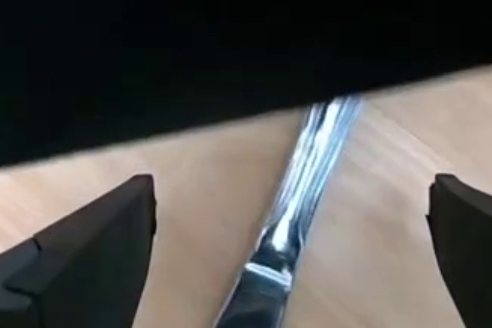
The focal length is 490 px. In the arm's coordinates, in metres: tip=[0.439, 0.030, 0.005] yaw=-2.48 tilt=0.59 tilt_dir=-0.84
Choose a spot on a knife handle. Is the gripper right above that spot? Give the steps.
Knife handle: at (294, 199)
Going straight down, the gripper lands at: (289, 188)
Gap right in the image ≈ 0.001 m
Gap up in the image ≈ -0.003 m
Image right, in the arm's axes = (cos(yaw), sin(yaw)) = (cos(-2.48), sin(-2.48)) = (-0.789, -0.614)
Image up, in the arm's axes = (-sin(yaw), cos(yaw)) = (0.614, -0.789)
Move = gap right × image right + gap up × image up = 0.001 × (-0.789, -0.614) + (-0.003) × (0.614, -0.789) = (-0.003, 0.002) m
Target = tip + move = (0.439, 0.030) + (-0.003, 0.002) = (0.436, 0.032) m
Distance to move = √((-0.003)² + 0.002²) = 0.004 m
Lined up (within 0.02 m)? 0.004 < 0.02, so yes
